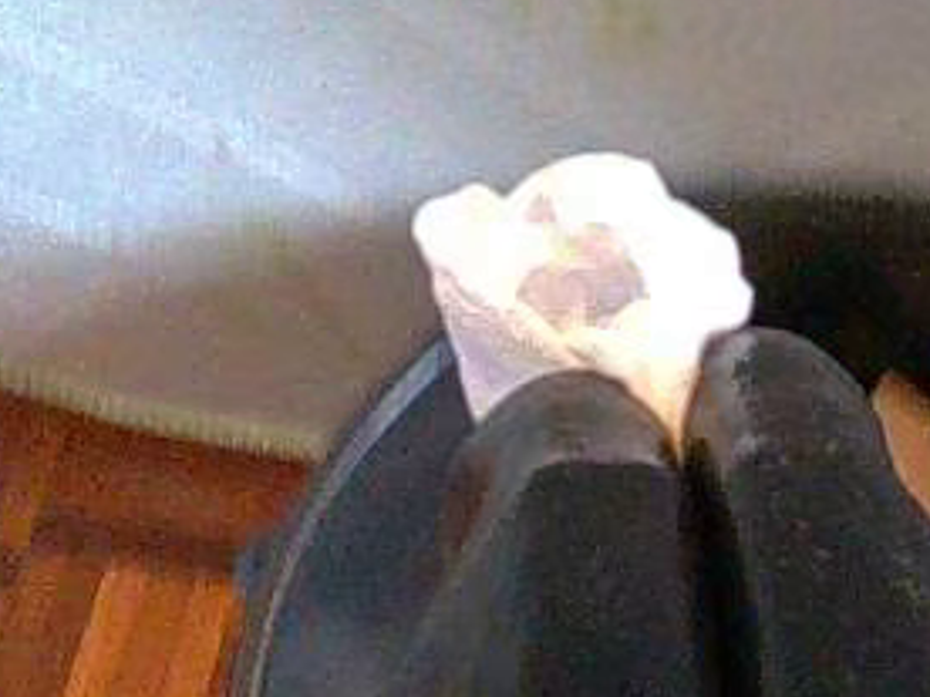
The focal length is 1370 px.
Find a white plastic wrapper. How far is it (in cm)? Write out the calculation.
Pixel: (577, 271)
Edge pixels: (457, 349), (740, 260)
Size in pixels = sqrt((740 - 457)**2 + (349 - 260)**2) = 297 px
Physical size ~ 2.4 cm
Distance = focal length * physical size / size in pixels = 1370 * 2.4 / 297 = 11.1 cm
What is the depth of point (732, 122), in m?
0.335
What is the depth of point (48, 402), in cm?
76.1
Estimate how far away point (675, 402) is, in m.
0.094
